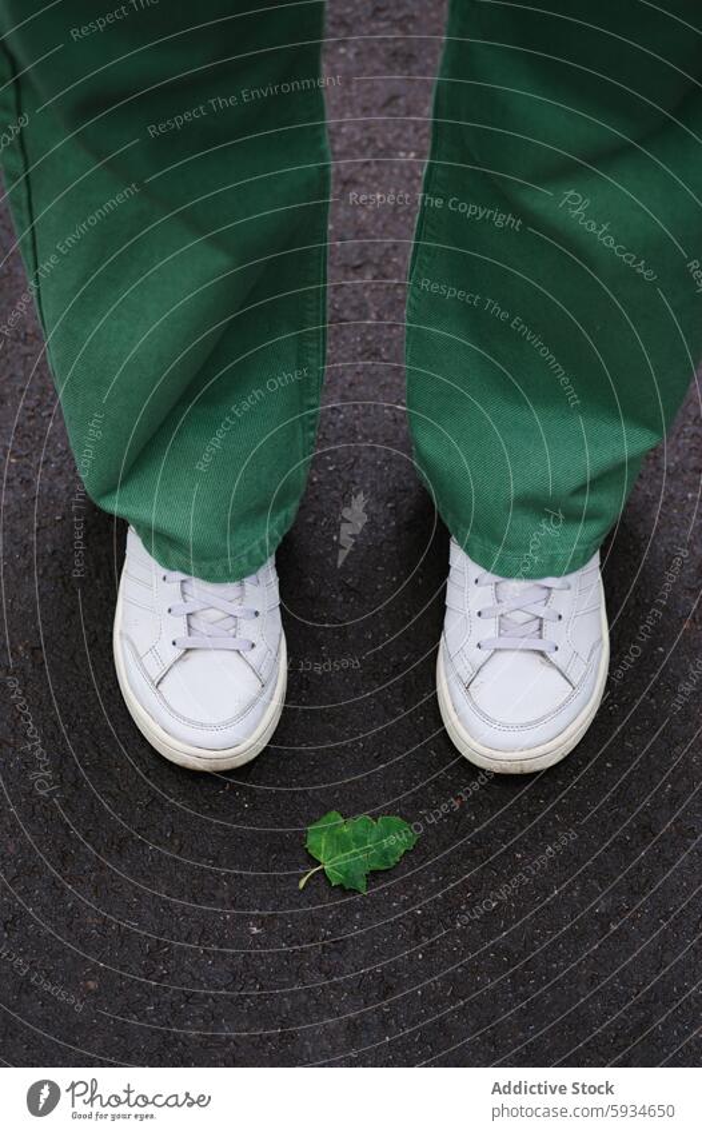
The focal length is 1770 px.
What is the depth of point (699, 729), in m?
1.136
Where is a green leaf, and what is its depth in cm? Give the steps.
Position in the image: (357, 846)
Endpoints: (312, 856), (417, 836)
Size in pixels = sqrt((417 - 312)^2 + (856 - 836)^2) = 107 px
Actual size ≈ 6.6 cm
Distance = focal length * actual size / size in pixels = 1770 * 6.6 / 107 = 109.2 cm
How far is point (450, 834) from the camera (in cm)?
110.4
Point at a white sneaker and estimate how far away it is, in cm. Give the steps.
Position in the image: (199, 659)
Endpoints: (130, 529), (239, 766)
Size in pixels = sqrt((239 - 130)^2 + (766 - 529)^2) = 261 px
Actual size ≈ 16.2 cm
Distance = focal length * actual size / size in pixels = 1770 * 16.2 / 261 = 109.9 cm
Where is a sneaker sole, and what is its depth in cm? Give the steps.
Position in the image: (202, 753)
Endpoints: (124, 701), (270, 738)
Size in pixels = sqrt((270 - 124)^2 + (738 - 701)^2) = 151 px
Actual size ≈ 9.3 cm
Distance = focal length * actual size / size in pixels = 1770 * 9.3 / 151 = 109.0 cm
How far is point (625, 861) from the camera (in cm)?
110.1
